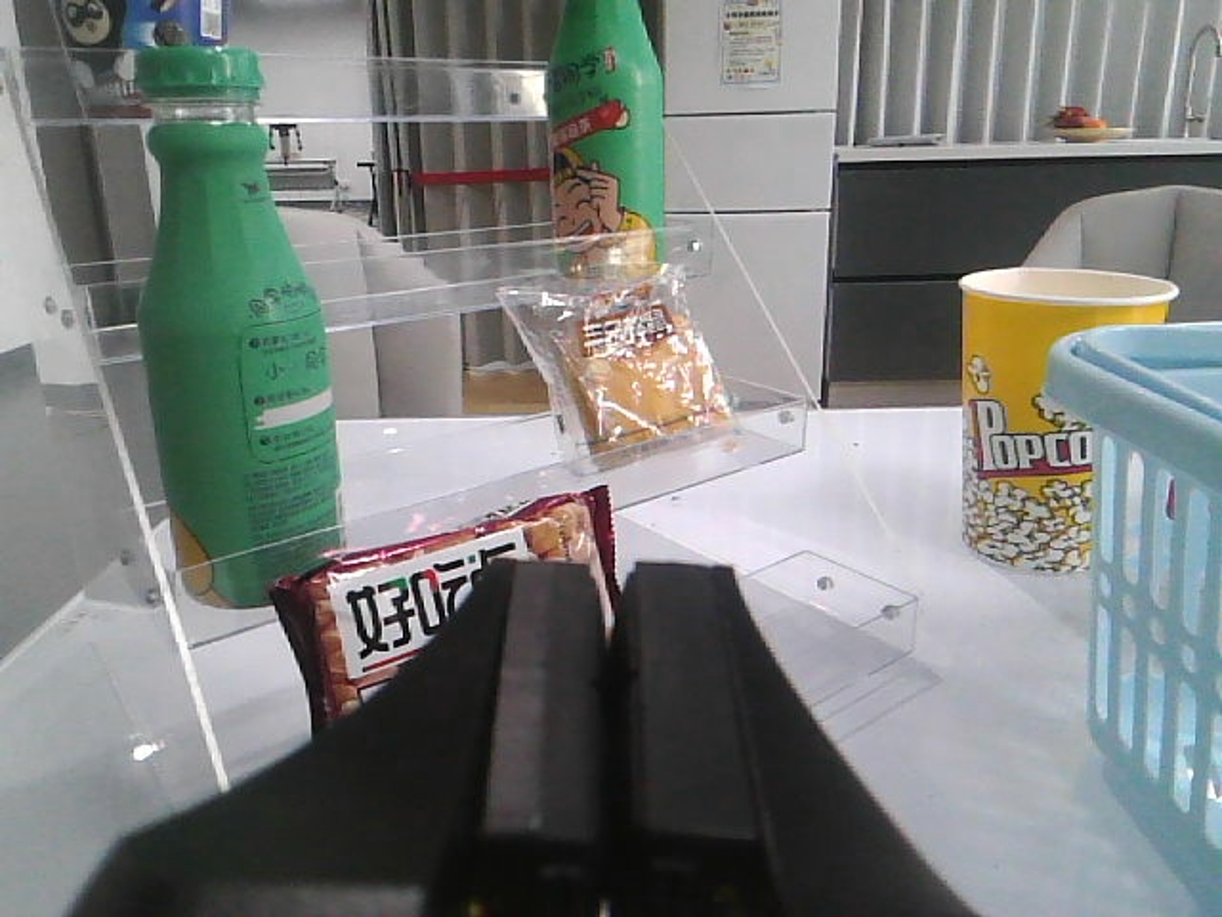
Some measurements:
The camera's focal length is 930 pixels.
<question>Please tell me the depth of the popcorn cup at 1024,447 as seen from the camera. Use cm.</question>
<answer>57.2 centimeters from the camera.</answer>
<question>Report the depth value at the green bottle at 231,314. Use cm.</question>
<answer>Estimated at 33.6 centimeters.</answer>
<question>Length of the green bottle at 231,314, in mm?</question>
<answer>It measures roughly 192 millimeters.</answer>
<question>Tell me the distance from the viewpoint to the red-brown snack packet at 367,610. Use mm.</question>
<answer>Looks like 336 millimeters.</answer>
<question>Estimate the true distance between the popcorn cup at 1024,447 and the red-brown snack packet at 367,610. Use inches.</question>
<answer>Around 16.3 inches.</answer>
